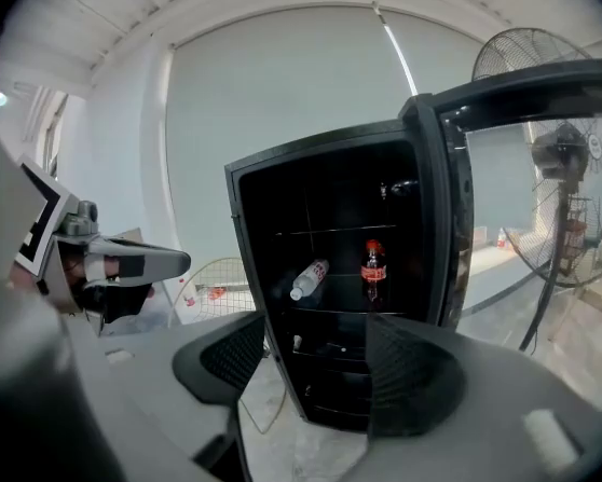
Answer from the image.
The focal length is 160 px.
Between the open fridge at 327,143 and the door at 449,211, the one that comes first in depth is the door.
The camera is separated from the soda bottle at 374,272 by 36.9 cm.
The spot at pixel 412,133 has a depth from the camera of 17.1 cm.
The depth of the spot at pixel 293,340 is 47.6 cm.
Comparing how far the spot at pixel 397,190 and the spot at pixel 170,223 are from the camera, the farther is the spot at pixel 170,223.
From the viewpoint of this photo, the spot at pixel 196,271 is 113.3 cm away.
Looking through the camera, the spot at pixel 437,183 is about 13.8 cm away.
